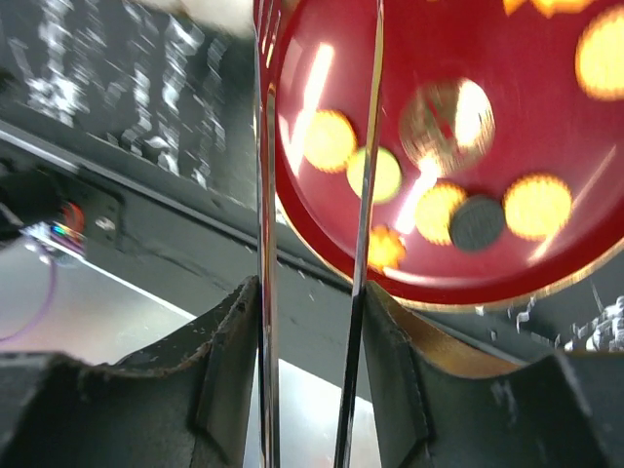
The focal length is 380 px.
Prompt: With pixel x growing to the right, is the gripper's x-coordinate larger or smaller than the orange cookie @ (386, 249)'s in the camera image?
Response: smaller

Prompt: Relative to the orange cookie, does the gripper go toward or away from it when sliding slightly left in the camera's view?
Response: away from

